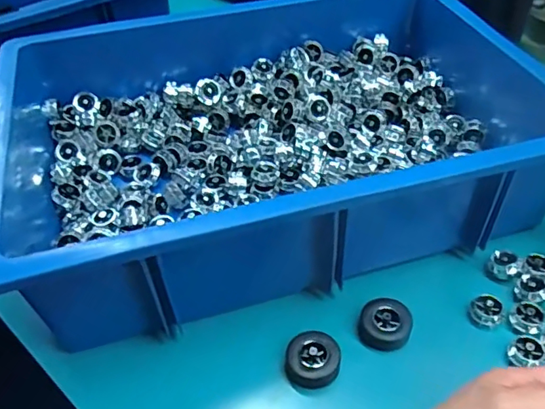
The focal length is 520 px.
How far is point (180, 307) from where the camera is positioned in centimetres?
37.2

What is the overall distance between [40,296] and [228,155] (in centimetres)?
22.9

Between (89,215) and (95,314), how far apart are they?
5.01 inches

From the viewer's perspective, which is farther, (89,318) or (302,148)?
(302,148)

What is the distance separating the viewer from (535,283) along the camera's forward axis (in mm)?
390

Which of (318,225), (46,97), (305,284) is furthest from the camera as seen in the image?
(46,97)

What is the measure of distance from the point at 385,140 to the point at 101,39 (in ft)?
0.997

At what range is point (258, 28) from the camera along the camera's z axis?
583 mm

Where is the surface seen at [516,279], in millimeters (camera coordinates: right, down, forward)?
(193, 59, 403)

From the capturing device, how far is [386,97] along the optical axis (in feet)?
1.832

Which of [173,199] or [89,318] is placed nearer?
[89,318]

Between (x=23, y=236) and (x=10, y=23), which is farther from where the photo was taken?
(x=10, y=23)

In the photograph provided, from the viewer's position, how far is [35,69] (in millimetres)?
511

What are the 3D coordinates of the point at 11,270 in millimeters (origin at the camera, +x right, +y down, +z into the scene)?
(-148, 37, 301)

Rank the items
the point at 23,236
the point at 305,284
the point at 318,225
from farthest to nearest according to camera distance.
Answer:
1. the point at 23,236
2. the point at 305,284
3. the point at 318,225

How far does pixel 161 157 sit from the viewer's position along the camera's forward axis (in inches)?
19.52

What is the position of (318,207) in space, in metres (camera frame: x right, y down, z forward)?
(0.029, 0.002, 0.331)

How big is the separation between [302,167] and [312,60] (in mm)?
154

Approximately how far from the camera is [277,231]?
334 millimetres

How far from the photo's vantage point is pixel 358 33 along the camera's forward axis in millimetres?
614

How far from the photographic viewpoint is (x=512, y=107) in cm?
49.3

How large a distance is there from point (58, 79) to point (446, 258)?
407 millimetres

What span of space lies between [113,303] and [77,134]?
231 millimetres
